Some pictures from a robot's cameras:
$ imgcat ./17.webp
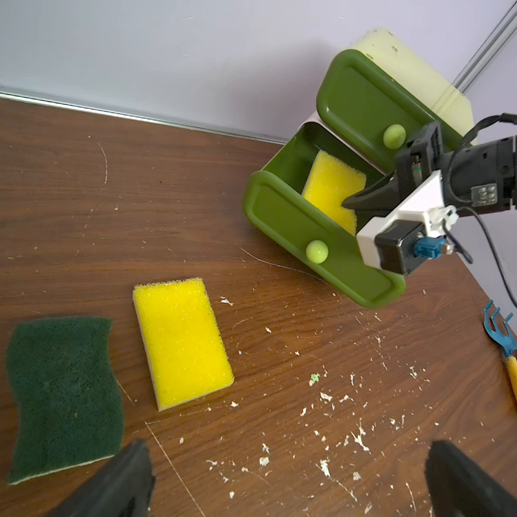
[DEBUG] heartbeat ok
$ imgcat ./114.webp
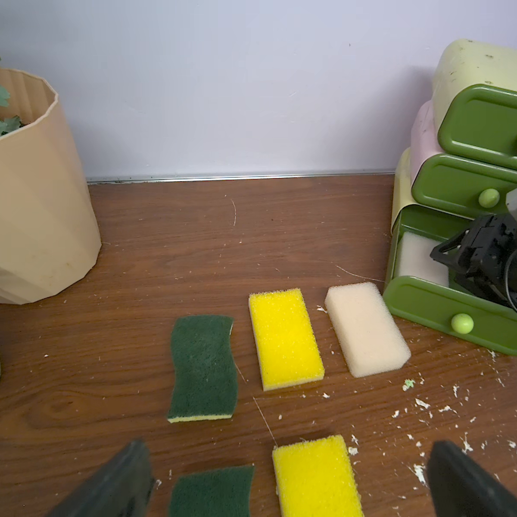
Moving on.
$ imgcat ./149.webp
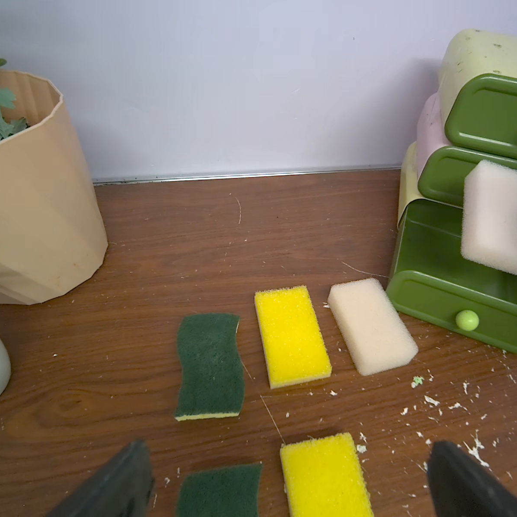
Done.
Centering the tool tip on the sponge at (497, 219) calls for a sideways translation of 22.2 centimeters right.
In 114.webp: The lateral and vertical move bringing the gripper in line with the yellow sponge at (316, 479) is 2.7 centimeters right and 17.9 centimeters down.
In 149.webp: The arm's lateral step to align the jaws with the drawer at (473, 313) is 22.8 centimeters right.
